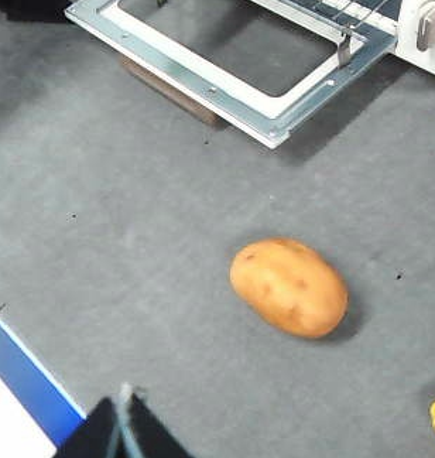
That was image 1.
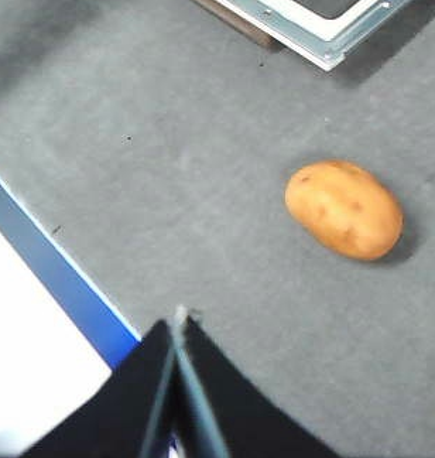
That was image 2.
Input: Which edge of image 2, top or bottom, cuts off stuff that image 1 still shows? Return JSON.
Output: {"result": "top"}
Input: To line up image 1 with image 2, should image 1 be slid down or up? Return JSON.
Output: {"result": "up"}
